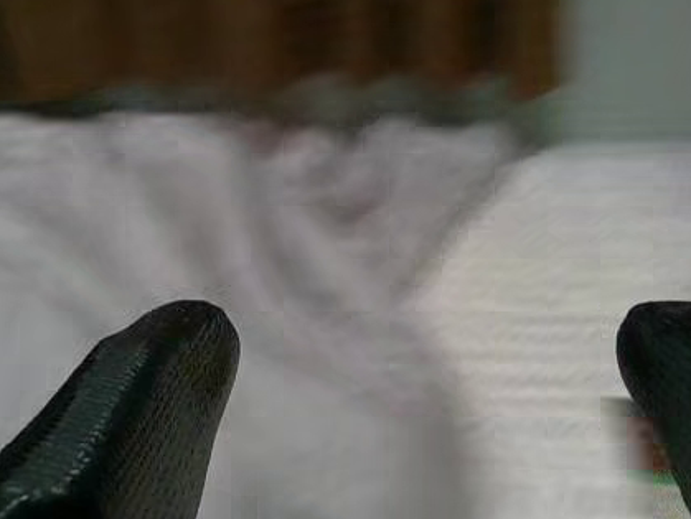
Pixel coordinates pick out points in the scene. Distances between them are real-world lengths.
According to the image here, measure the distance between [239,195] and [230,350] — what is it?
0.827 metres

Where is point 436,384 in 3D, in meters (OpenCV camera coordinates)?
(0.079, 0.108, 0.567)

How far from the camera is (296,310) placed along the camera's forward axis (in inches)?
25.26

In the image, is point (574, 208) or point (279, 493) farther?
point (574, 208)

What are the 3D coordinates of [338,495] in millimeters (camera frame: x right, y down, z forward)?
(-4, 168, 470)

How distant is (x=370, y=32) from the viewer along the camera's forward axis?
99.5 cm

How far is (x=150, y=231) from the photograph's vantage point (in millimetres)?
846

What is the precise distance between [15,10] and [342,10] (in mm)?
524

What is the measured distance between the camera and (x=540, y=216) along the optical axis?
0.846m

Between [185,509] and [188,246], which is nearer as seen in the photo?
[185,509]

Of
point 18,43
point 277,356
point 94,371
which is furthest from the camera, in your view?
point 18,43

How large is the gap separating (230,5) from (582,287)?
0.636 m

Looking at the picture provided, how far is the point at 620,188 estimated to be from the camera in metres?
0.890

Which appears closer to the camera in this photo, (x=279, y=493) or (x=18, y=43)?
(x=279, y=493)

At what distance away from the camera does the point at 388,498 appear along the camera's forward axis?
46.3 centimetres

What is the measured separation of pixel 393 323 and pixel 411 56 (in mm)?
516

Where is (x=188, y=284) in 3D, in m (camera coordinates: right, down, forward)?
(-0.166, 0.027, 0.724)

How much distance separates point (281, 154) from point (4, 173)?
408 mm

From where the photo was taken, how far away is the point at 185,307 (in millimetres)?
96

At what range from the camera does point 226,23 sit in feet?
3.237

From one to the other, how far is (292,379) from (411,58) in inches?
24.46

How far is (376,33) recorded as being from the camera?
1.002 meters

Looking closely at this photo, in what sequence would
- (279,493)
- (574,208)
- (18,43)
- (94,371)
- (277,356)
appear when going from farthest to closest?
(18,43) > (574,208) > (277,356) > (279,493) > (94,371)
